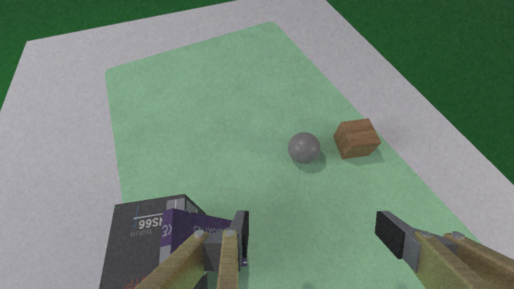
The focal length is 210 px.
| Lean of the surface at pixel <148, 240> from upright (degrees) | 90 |
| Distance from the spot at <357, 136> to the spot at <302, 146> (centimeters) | 7.3 |
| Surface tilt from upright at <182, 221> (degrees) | 24 |
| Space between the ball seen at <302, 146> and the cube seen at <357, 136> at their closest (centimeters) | 3.2 |
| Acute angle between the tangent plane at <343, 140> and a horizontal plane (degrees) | 90 |
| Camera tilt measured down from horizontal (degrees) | 60 |
